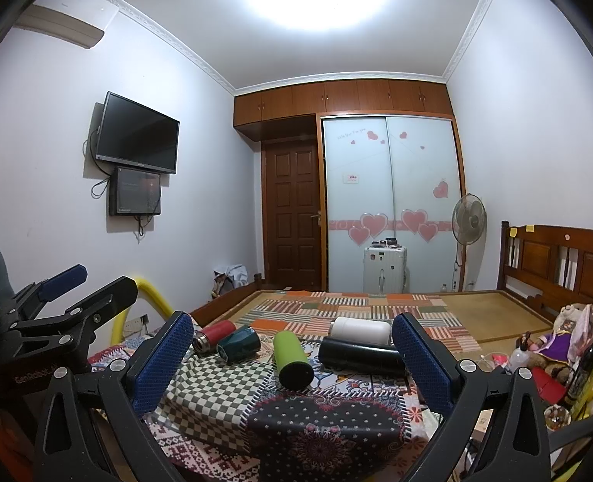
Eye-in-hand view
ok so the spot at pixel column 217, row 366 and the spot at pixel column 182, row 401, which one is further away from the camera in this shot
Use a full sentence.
Comparing the spot at pixel column 182, row 401 and the spot at pixel column 217, row 366, the more distant object is the spot at pixel column 217, row 366.
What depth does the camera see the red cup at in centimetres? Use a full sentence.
From where the picture was taken, the red cup is about 52.5 cm away.
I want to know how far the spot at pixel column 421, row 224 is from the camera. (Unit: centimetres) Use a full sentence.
The camera is separated from the spot at pixel column 421, row 224 by 217.4 cm.
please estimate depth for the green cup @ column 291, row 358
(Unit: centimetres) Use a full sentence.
By my estimate, the green cup @ column 291, row 358 is 39.6 cm from the camera.
